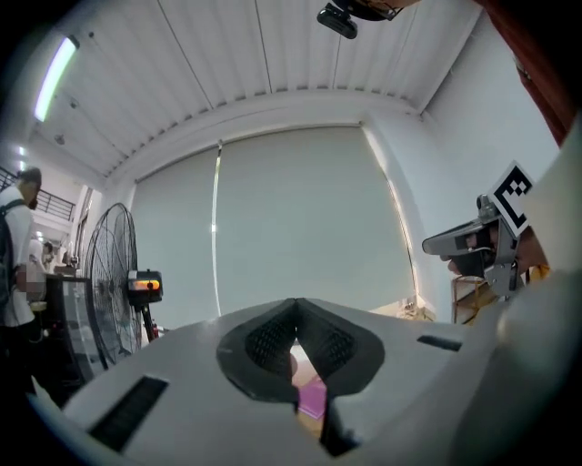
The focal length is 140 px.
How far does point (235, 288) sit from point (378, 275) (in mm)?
1213

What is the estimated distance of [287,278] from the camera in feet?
3.456

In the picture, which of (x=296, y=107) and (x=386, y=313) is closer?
(x=386, y=313)

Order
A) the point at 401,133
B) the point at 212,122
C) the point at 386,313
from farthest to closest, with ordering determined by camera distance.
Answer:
the point at 212,122
the point at 401,133
the point at 386,313

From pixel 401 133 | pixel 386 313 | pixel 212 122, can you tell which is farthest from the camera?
pixel 212 122

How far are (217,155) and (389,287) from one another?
2250mm

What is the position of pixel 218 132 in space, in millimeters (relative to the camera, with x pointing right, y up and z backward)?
(-871, 1199, -1340)

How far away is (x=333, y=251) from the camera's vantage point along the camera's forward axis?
107.6 cm

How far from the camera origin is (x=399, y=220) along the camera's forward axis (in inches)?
43.15

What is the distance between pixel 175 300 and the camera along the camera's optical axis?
1058 millimetres

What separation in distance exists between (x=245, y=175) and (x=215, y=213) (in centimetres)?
48.6

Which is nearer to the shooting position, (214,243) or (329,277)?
(329,277)

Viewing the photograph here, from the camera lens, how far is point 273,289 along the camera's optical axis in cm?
104.0

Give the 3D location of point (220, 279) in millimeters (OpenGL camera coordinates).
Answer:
(-611, -427, -1085)

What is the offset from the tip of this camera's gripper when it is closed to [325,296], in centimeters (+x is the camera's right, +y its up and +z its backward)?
(26.4, -46.0, -89.1)

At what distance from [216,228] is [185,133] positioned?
1.370 metres

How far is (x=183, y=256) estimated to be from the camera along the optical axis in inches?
45.53

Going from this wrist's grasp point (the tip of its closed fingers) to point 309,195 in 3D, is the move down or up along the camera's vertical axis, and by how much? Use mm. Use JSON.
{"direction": "up", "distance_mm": 376}

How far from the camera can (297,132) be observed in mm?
1396

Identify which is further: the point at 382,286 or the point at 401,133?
the point at 401,133

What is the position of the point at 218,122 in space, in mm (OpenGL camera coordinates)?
(-849, 1286, -1258)

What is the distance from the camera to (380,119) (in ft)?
3.758

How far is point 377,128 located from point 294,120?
0.943 meters

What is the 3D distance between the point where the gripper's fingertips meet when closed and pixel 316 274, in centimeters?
99.8

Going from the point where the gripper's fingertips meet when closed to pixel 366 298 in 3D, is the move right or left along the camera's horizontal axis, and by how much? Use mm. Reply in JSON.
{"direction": "right", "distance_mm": 617}

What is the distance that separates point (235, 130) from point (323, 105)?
1.072m

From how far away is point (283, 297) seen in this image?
1.022 m
